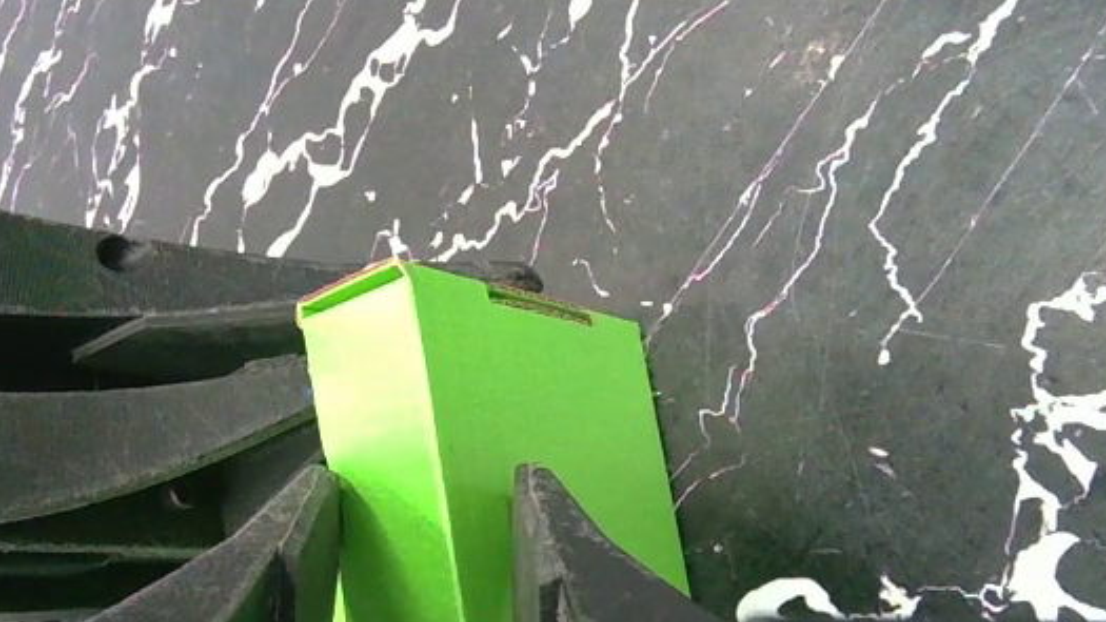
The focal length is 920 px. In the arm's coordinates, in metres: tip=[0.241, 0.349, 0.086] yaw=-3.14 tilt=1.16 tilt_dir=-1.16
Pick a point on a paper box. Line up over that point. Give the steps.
Paper box: pixel (472, 370)
Going straight down, the gripper lands at: (425, 486)
Error right in the image ≈ 0.006 m
Error up in the image ≈ 0.019 m
Image right, in the arm's axes = (cos(yaw), sin(yaw)) = (cos(-3.14), sin(-3.14)) = (-1.000, -0.002)
Image up, in the arm's axes = (-sin(yaw), cos(yaw)) = (0.002, -1.000)
Move = error right · image right + error up · image up = 0.006 · (-1.000, -0.002) + 0.019 · (0.002, -1.000) = (-0.006, -0.019) m
Target = tip + move = (0.241, 0.349) + (-0.006, -0.019) = (0.235, 0.330) m
Distance to move = √((-0.006)² + (-0.019)²) = 0.01992 m
Already lined up (within 0.02 m)? 0.01992 < 0.02, so yes
